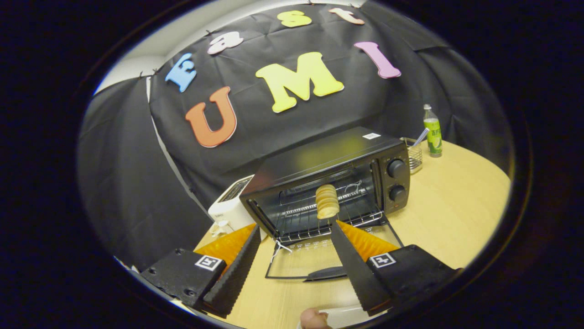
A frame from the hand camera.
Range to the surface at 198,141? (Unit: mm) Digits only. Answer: 640
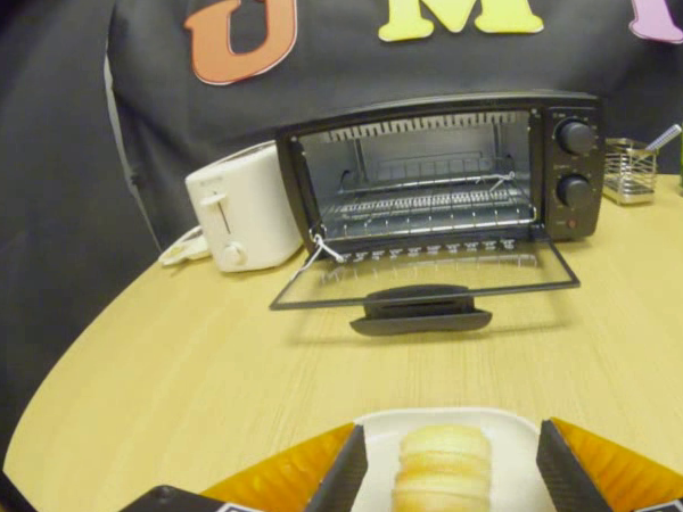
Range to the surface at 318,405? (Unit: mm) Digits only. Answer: 248
